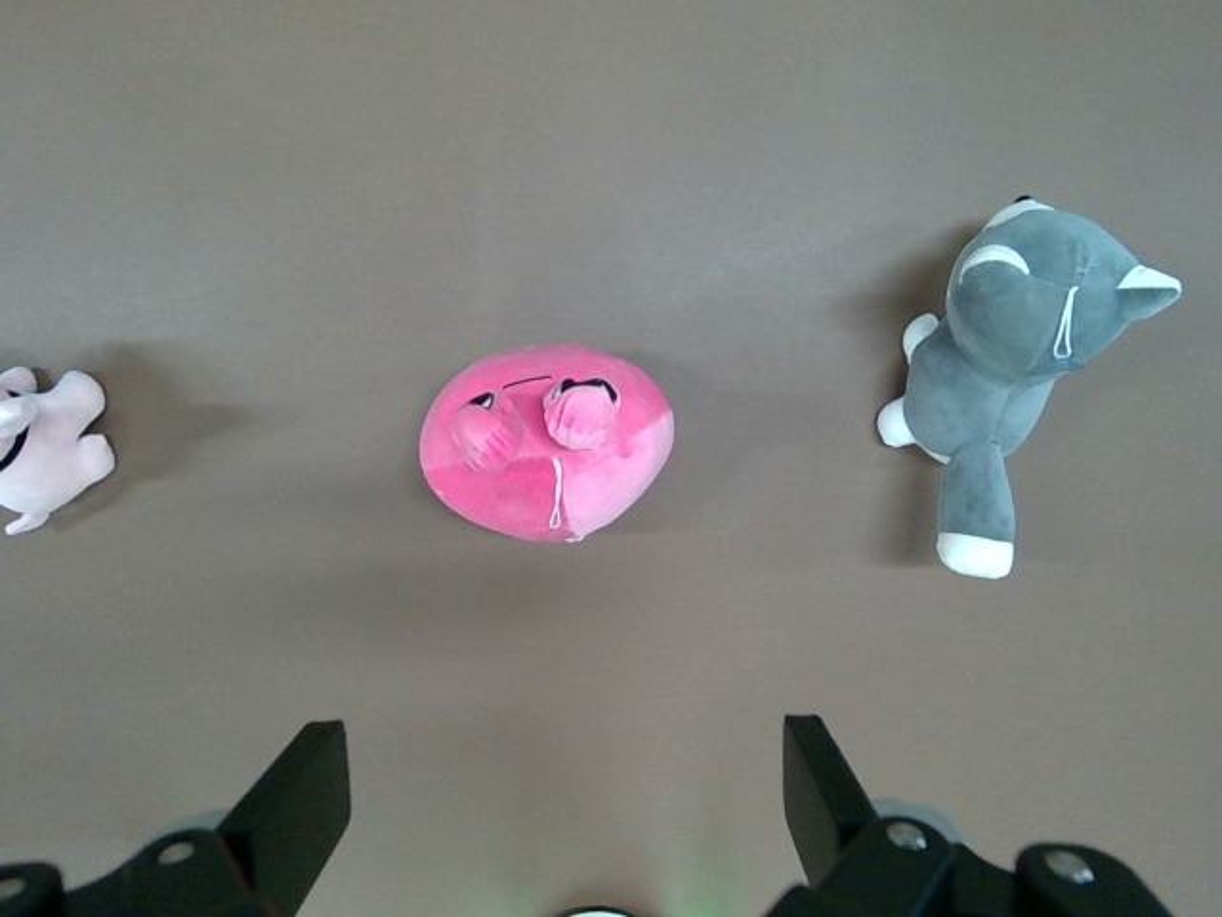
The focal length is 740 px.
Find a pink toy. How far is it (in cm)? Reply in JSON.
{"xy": [548, 440], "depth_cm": 48.4}
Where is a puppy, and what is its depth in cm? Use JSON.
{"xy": [48, 453], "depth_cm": 58.6}
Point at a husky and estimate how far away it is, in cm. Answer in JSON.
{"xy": [1011, 369], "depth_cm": 50.7}
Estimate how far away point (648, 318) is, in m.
0.621
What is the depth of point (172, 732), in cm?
68.5
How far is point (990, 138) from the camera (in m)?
0.593
